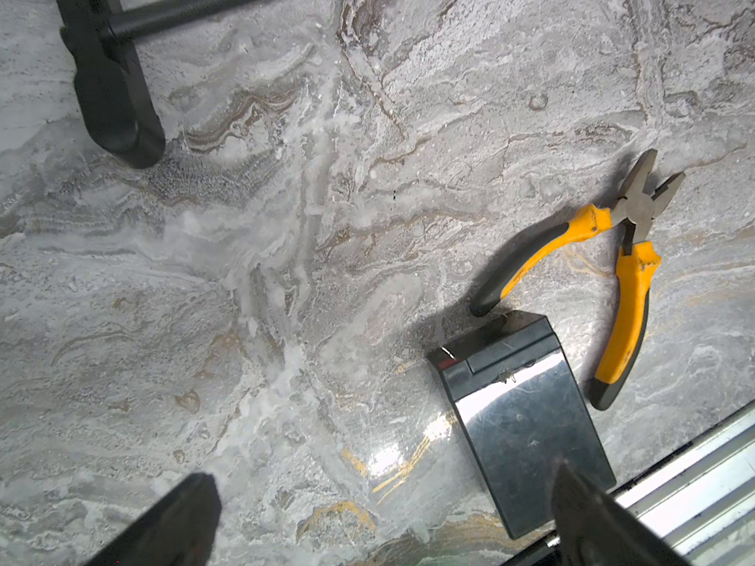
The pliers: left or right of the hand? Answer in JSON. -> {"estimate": "right"}
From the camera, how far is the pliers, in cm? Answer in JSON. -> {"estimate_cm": 23.7}
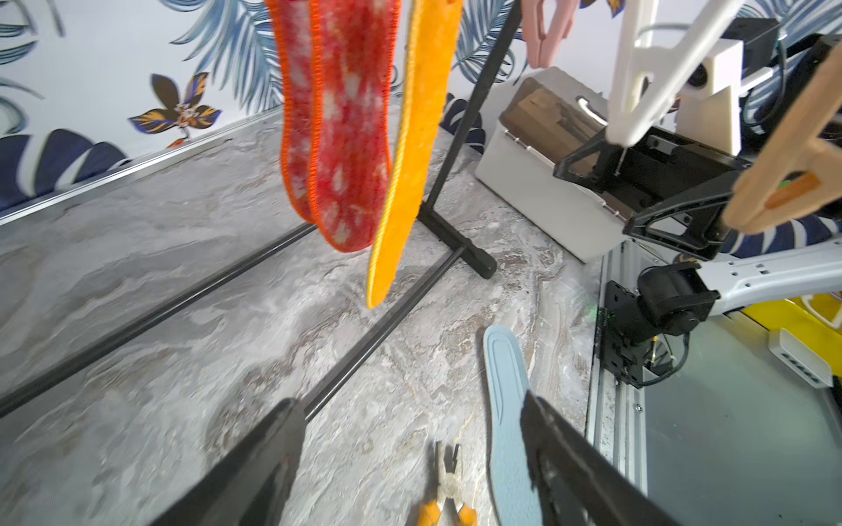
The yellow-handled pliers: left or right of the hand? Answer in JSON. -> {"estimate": "right"}
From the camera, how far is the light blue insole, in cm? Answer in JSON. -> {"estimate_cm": 33.5}
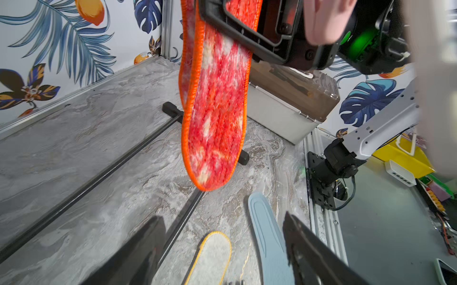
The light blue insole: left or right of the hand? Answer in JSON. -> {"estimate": "right"}
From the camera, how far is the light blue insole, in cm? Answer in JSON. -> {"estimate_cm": 32.5}
